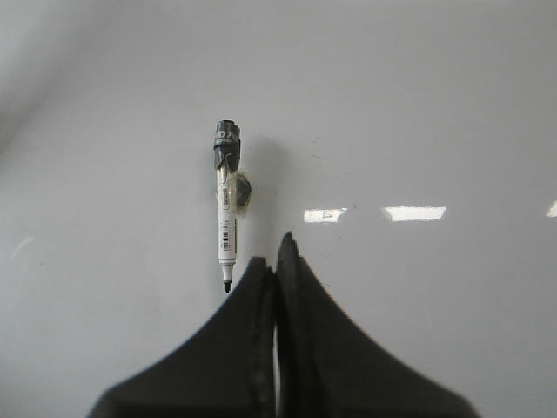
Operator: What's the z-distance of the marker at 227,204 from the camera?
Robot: 33.2 cm
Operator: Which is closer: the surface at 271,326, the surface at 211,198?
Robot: the surface at 271,326
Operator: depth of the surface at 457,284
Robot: 35.4 cm
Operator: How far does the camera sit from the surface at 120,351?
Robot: 34.5 cm
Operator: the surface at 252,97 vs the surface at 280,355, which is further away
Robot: the surface at 252,97
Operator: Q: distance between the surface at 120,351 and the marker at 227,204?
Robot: 14.7 cm
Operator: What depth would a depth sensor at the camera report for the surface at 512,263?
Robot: 35.7 cm
